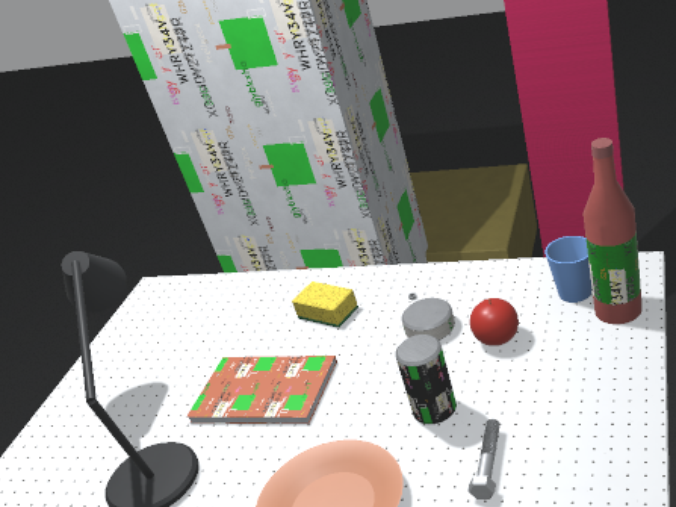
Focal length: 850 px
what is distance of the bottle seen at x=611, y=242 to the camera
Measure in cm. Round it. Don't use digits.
One hundred twenty-one centimetres
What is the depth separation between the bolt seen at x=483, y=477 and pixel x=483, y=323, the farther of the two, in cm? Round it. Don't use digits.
Twenty-two centimetres
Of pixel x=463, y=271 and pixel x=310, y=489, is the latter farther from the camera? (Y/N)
N
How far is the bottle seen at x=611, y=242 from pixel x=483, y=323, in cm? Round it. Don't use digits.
Twenty-three centimetres
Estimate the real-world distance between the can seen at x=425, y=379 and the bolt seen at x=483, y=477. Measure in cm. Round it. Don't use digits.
Sixteen centimetres
